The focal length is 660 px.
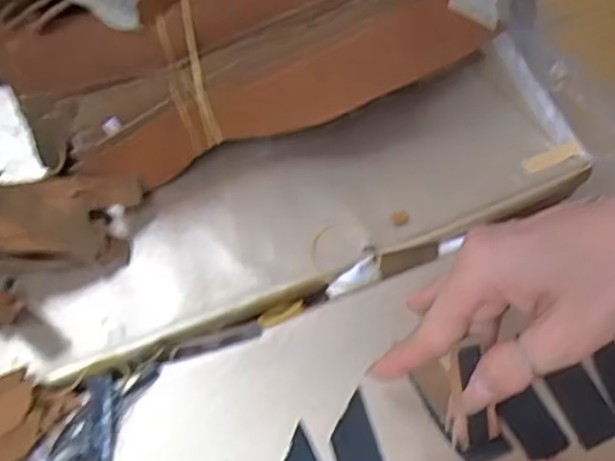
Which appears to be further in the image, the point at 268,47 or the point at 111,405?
the point at 268,47

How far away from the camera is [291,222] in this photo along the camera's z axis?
1.230ft

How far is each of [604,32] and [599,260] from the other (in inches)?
69.65

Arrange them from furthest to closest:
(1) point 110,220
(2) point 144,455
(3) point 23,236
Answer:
(1) point 110,220
(3) point 23,236
(2) point 144,455

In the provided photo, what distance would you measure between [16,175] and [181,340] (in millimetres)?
141

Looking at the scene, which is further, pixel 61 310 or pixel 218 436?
pixel 61 310

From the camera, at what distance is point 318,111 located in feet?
1.238

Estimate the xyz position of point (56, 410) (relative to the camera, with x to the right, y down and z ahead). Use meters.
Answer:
(-0.123, 0.090, 0.332)

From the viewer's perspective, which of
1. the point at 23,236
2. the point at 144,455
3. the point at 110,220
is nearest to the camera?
the point at 144,455

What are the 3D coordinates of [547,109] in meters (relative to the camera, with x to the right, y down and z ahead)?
(0.146, -0.073, 0.399)

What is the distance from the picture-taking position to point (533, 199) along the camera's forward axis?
37.3cm

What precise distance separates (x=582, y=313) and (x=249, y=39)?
22.8 cm

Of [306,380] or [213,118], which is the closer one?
[306,380]

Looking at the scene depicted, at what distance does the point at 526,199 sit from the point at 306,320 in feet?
0.472

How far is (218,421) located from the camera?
0.325 meters

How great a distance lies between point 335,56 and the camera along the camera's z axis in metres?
0.362

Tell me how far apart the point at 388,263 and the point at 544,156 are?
0.374 ft

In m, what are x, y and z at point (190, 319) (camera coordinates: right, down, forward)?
(-0.062, 0.048, 0.358)

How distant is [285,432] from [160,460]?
0.061 m

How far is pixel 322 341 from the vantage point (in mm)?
343

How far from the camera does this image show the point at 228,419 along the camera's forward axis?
0.325m

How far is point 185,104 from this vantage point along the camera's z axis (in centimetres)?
36.9

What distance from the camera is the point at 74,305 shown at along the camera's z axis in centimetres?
36.4
